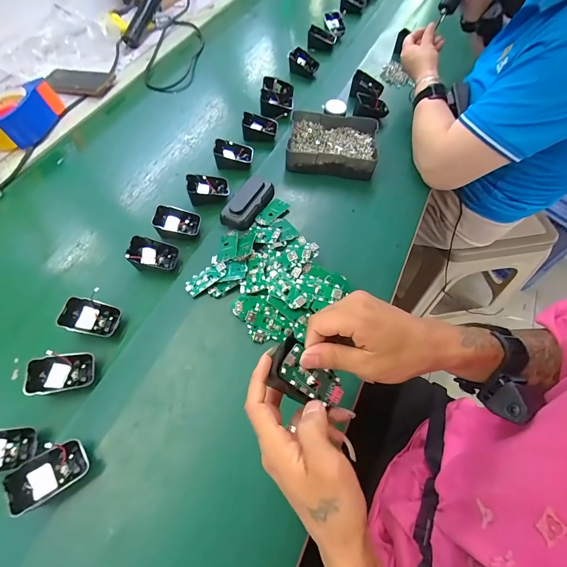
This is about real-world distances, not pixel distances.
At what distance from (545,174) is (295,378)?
2.071 ft

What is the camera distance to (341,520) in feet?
0.720

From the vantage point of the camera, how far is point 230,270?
46.4 cm

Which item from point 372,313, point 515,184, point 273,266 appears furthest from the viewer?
point 515,184

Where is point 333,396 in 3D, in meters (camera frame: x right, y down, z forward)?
(0.044, 0.101, 0.288)

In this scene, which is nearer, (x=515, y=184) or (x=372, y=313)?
(x=372, y=313)

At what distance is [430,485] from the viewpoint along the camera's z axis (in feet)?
1.398

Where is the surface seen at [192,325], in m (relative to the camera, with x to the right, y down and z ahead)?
(-0.124, 0.057, 0.440)

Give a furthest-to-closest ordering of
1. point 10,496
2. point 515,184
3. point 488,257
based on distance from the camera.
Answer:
point 488,257 → point 515,184 → point 10,496

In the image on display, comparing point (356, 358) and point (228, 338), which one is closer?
point (356, 358)

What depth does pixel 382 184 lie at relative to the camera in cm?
57.4

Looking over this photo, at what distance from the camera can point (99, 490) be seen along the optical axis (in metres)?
0.352

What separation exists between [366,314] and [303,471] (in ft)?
0.408

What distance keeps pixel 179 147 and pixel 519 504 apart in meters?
0.706

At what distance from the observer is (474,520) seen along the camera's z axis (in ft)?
0.974

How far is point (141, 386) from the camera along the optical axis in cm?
39.9

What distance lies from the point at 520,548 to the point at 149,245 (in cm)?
51.8

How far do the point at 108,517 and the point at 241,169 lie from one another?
53.9cm

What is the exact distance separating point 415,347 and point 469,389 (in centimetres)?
13.2

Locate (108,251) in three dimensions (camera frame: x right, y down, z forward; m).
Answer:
(-0.471, -0.086, 0.869)

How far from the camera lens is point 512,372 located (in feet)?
1.030

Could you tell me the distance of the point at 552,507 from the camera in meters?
0.223

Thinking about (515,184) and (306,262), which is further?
(515,184)
